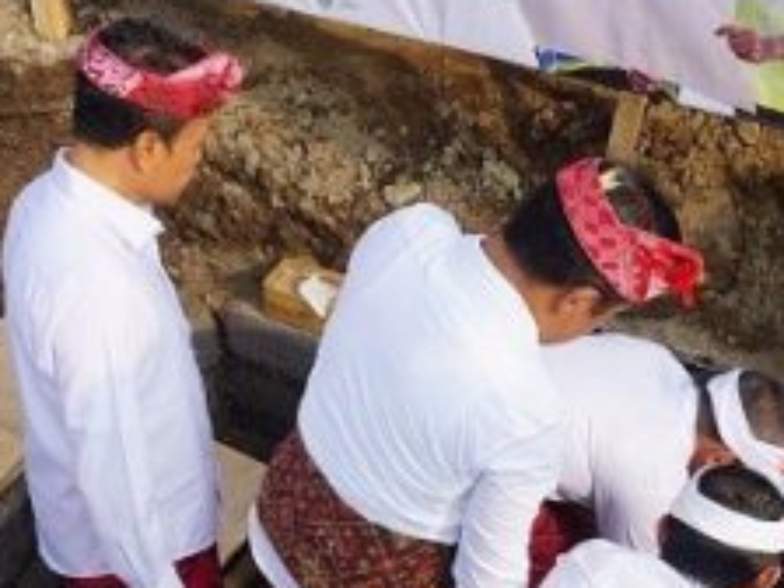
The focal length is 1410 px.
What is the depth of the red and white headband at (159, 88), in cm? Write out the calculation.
Opposite edges: (78, 67), (239, 89)
Actual size ≈ 33.5 cm
Size in the image = √((239 - 78)² + (89 - 67)²) = 162 px
Depth = focal length × actual size / size in the image = 1410 × 33.5 / 162 = 291.6 cm
